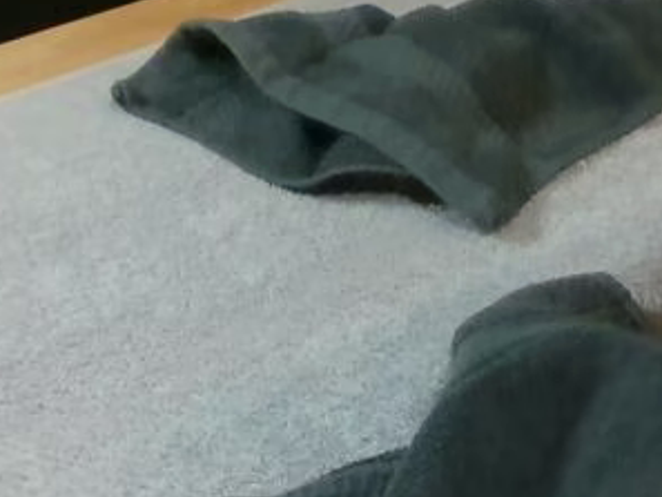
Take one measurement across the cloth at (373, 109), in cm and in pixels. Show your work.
Physical span ≈ 26.9 cm
Endpoints: (125, 109), (660, 109)
Span in pixels = 660 − 125 = 535 px
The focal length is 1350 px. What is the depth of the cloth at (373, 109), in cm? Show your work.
Depth = focal length × physical span ÷ span in pixels = 1350 × 26.9 ÷ 535 = 67.9 cm
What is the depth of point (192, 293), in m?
0.57
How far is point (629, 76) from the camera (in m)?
0.68
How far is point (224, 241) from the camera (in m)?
0.60
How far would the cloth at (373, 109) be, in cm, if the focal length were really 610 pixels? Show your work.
Depth = focal length × physical span ÷ span in pixels = 610 × 26.9 ÷ 535 = 30.7 cm
